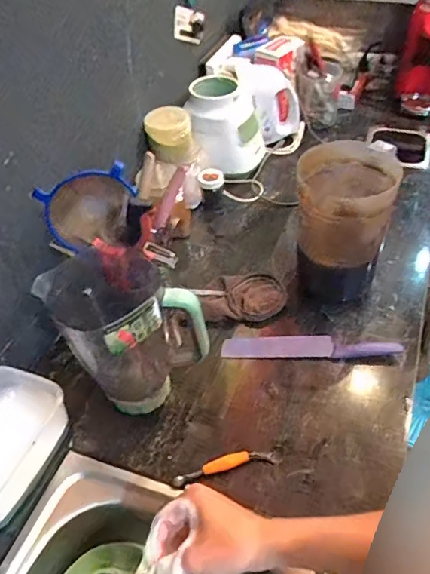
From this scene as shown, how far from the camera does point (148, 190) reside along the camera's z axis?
36.69 inches

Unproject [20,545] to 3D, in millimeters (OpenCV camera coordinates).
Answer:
(-247, 331, 623)

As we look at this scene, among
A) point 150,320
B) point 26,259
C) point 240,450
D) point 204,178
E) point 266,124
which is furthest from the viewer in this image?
point 266,124

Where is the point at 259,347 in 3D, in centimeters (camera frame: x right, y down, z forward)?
(7.6, 10.3, 80.0)

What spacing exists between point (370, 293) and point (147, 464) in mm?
498

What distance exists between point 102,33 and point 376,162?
531mm

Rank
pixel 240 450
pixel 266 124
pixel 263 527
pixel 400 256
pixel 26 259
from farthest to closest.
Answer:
pixel 266 124
pixel 400 256
pixel 26 259
pixel 240 450
pixel 263 527

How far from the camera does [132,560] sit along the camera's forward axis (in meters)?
0.689

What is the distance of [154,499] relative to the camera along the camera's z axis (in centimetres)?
64.4

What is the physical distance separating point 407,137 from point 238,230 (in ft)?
1.878

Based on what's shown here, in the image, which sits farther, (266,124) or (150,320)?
(266,124)

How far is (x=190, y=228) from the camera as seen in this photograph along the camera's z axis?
1.008 meters

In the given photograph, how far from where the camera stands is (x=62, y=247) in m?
0.748

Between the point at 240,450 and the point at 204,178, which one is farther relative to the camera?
the point at 204,178

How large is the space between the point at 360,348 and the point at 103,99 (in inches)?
25.75

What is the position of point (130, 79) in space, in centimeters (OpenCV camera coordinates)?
(-15.6, -38.9, 91.4)

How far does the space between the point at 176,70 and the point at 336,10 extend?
66.6 centimetres

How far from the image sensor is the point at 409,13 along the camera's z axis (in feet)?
4.227

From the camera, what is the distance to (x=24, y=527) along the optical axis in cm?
64.3

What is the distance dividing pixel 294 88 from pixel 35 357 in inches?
34.63

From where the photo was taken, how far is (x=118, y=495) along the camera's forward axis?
0.651m

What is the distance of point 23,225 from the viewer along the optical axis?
0.737 meters

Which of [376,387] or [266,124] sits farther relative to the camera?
[266,124]
